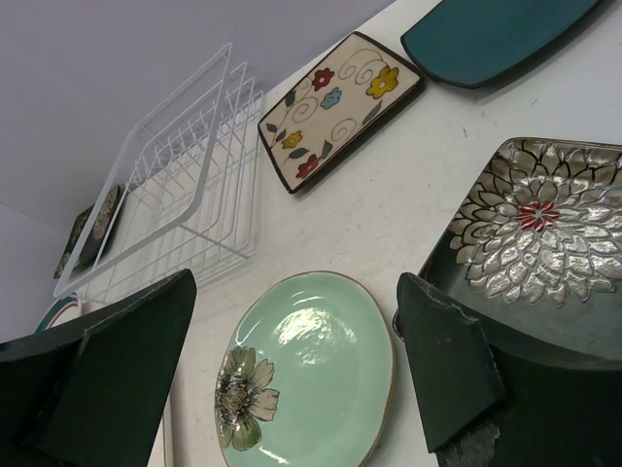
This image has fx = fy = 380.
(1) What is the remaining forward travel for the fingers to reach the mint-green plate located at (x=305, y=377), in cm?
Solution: Around 4 cm
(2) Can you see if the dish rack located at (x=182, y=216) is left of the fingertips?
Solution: Yes
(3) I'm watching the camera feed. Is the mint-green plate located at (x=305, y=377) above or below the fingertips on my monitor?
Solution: Below
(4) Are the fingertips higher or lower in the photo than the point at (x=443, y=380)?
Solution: Higher
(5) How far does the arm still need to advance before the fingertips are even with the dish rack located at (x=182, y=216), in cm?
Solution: Around 19 cm
